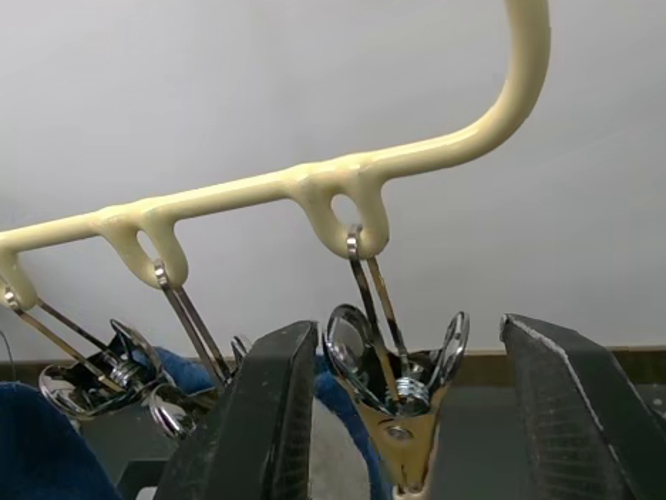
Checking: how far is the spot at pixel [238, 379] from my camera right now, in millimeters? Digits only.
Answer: 80
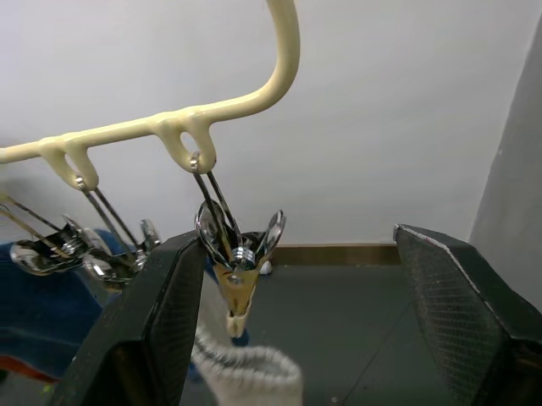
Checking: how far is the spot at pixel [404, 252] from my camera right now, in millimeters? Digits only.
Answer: 102
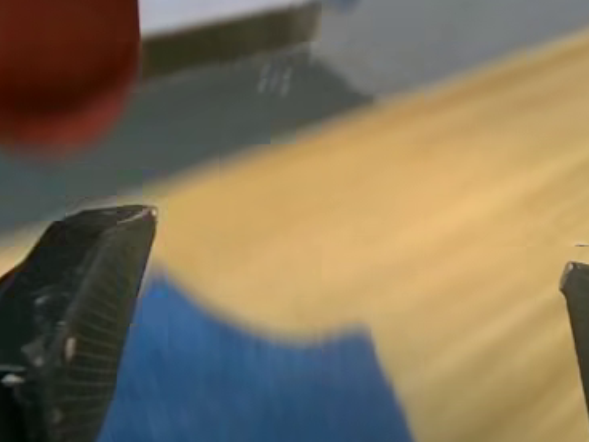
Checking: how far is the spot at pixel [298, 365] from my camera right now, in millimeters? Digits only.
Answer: 194
